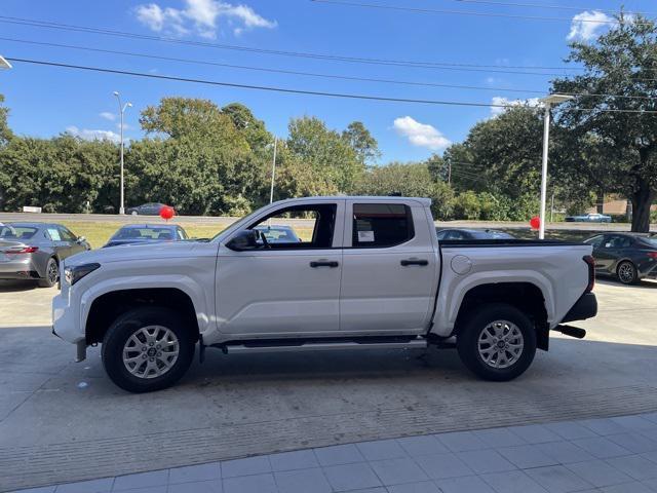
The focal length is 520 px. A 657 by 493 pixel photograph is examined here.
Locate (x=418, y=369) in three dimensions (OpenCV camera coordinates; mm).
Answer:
(1031, 1408, 5938)

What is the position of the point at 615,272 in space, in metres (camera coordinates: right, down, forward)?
(7.75, 0.71, 13.97)

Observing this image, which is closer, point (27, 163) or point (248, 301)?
point (248, 301)

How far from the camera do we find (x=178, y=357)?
496cm

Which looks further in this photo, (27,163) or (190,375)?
(27,163)

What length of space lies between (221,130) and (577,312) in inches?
2504

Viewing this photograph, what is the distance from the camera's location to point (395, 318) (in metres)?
5.21

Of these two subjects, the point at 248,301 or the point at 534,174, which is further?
the point at 534,174

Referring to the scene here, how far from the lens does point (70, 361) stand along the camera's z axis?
240 inches

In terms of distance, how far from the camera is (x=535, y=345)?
17.7ft

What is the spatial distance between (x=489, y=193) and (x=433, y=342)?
5936cm

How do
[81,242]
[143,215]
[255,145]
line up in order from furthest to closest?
[255,145], [143,215], [81,242]

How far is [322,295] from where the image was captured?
5059 millimetres

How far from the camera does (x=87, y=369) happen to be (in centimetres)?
577

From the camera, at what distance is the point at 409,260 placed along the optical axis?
5152 mm

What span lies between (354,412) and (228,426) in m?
1.11

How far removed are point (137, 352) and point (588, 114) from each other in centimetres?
2859

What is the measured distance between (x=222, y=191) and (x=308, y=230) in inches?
1703

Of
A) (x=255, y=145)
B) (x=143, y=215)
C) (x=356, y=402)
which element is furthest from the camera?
(x=255, y=145)

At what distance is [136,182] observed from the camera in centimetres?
4697

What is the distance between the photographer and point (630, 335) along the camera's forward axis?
7832 millimetres

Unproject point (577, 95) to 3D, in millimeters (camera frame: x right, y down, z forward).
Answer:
(12226, -7436, 25406)

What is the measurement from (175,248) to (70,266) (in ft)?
3.23
